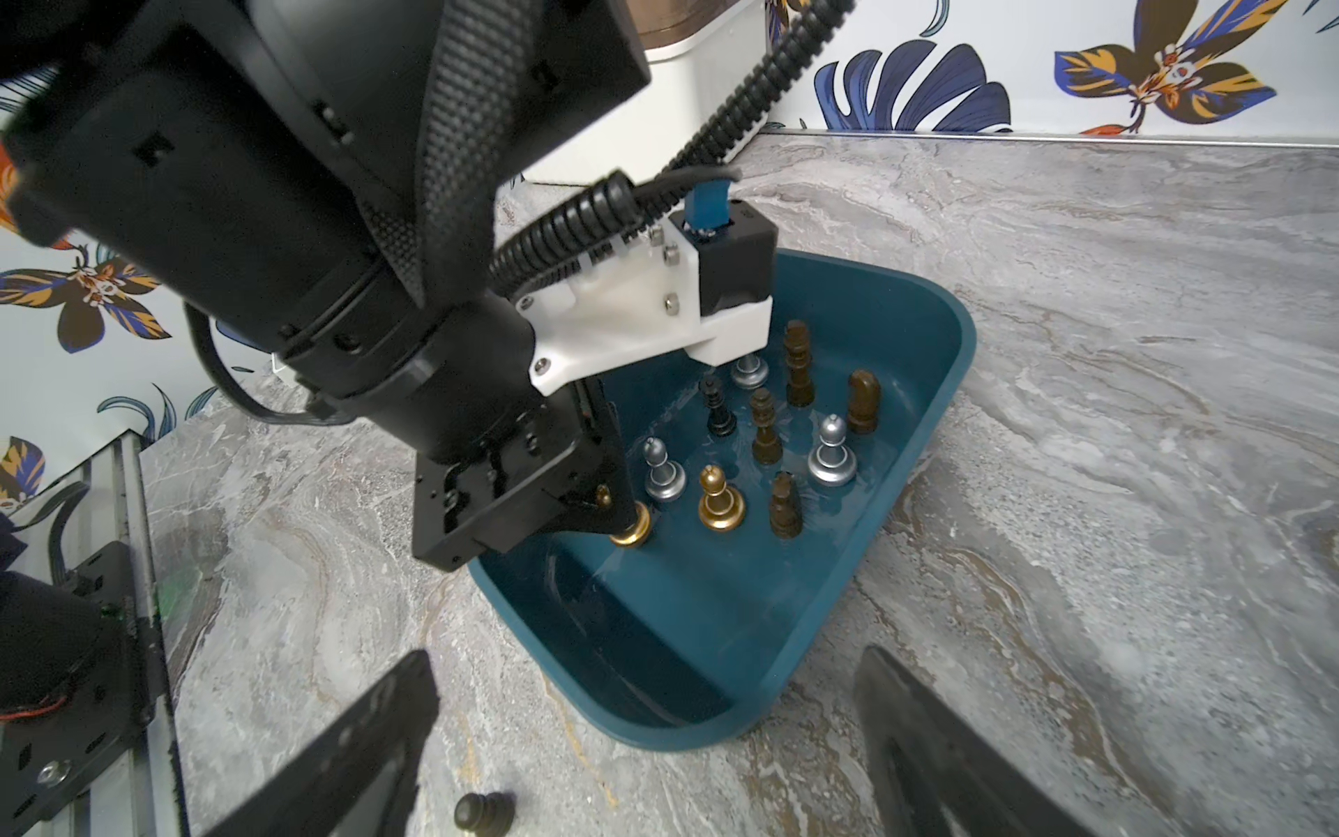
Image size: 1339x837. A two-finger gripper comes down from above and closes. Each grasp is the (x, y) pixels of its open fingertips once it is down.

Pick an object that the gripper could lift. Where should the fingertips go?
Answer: [[690, 425], [747, 414]]

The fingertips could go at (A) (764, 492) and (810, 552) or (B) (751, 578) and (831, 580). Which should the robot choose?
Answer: A

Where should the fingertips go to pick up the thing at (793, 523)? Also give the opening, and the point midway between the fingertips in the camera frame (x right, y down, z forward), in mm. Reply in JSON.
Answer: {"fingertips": [[749, 522], [822, 520]], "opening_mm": 36, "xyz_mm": [69, 53, 239]}

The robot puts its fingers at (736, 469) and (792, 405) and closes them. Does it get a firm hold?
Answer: Yes

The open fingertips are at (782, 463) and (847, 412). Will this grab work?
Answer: No

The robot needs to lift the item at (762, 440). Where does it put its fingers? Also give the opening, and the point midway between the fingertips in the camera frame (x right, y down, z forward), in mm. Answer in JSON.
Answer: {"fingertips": [[736, 442], [796, 435]], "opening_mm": 33, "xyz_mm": [66, 15, 264]}

